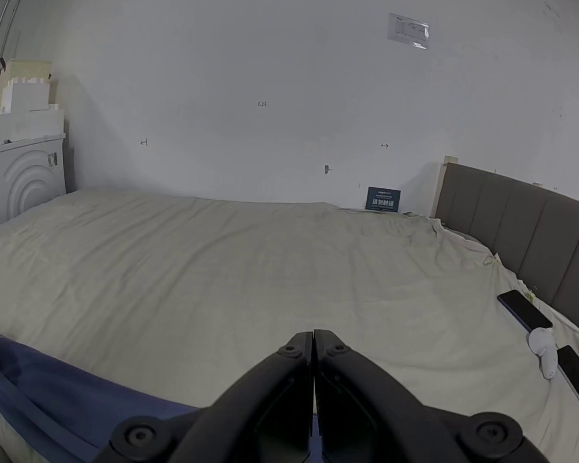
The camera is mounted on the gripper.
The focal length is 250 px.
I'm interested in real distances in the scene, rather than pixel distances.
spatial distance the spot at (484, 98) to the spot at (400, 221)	900 millimetres
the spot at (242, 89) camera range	1038 millimetres
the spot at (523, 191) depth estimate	511 millimetres
